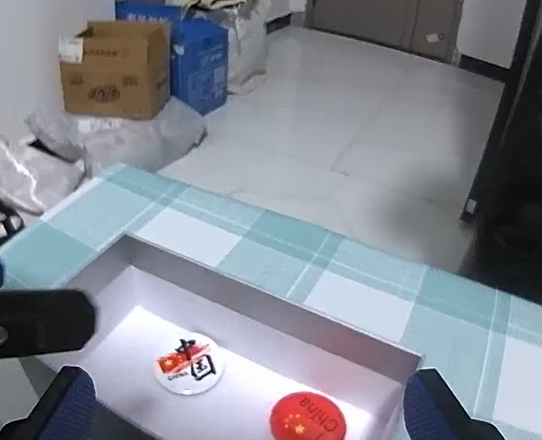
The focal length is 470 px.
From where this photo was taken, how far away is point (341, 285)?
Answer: 33.2 centimeters
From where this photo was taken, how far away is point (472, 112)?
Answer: 173.1 centimeters
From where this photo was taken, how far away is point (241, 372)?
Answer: 26.3 centimeters
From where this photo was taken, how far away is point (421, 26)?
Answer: 220.6 centimeters
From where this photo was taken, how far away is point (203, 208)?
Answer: 39.2 centimeters
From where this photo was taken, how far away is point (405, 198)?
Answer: 119.4 centimeters
